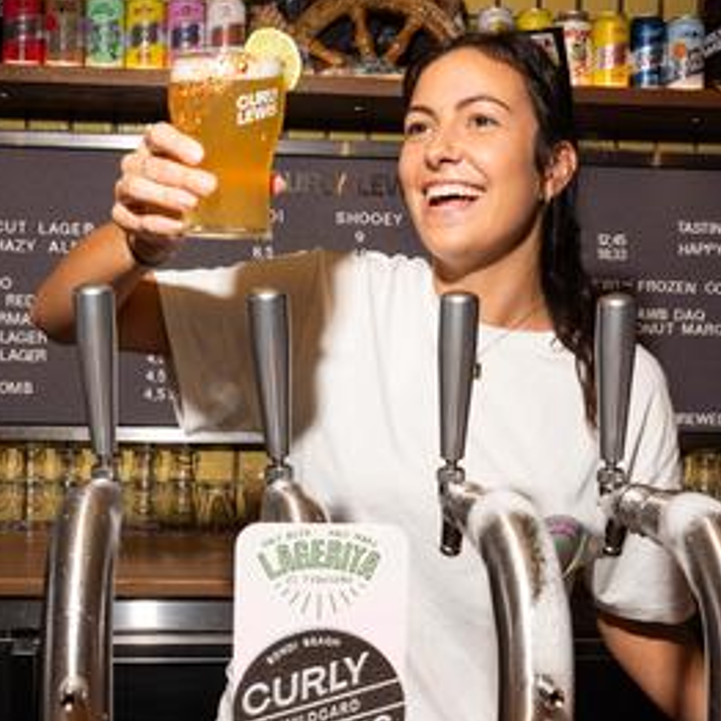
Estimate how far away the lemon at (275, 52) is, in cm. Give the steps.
Edges: (250, 32), (299, 81)
Real size ≈ 5.8 cm
Size in pixels = √((299 - 250)² + (81 - 32)²) = 69 px
Focal length ≈ 1120 px
Distance = focal length × real size / size in pixels = 1120 × 5.8 / 69 = 94.1 cm
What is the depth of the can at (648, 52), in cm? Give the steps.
Edges: (649, 15), (648, 88)
Real size ≈ 13.9 cm
Size in pixels = √((649 - 648)² + (88 - 15)²) = 73 px
Distance = focal length × real size / size in pixels = 1120 × 13.9 / 73 = 213.3 cm
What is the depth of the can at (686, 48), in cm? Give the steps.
Edges: (683, 14), (683, 90)
Real size ≈ 14.5 cm
Size in pixels = 90 - 14 = 76 px
Distance = focal length × real size / size in pixels = 1120 × 14.5 / 76 = 213.7 cm
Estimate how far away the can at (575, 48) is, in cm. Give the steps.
Edges: (569, 10), (589, 84)
Real size ≈ 14.6 cm
Size in pixels = √((589 - 569)² + (84 - 10)²) = 77 px
Distance = focal length × real size / size in pixels = 1120 × 14.6 / 77 = 212.4 cm
